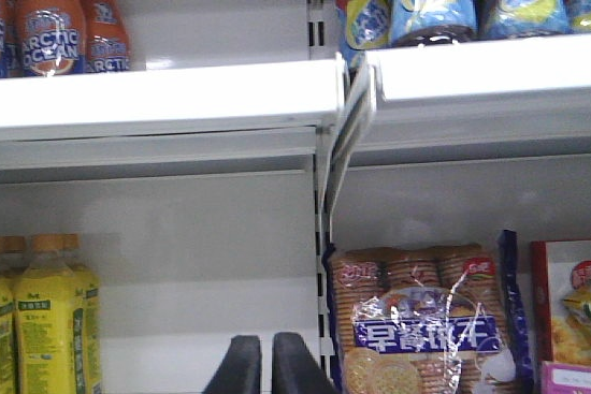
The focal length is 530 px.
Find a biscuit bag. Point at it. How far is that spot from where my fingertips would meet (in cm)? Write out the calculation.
Where the fingertips would meet: pixel (263, 372), depth ~ 12.0 cm
Biscuit bag: pixel (424, 344), depth ~ 53.0 cm
Forward = object depth - fingertip depth = 53.0 - 12.0 = 41.0 cm
Right of the fingertips ~ 16.1 cm
Down from the fingertips ~ 7.4 cm
Straight-line distance = sqrt(forward**2 + right**2 + down**2) = sqrt(41.0**2 + 16.1**2 + 7.4**2) = 44.7 cm
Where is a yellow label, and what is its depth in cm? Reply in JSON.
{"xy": [46, 297], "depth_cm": 52.5}
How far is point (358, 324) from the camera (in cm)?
54.8
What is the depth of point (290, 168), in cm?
61.5
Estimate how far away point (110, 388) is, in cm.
64.3
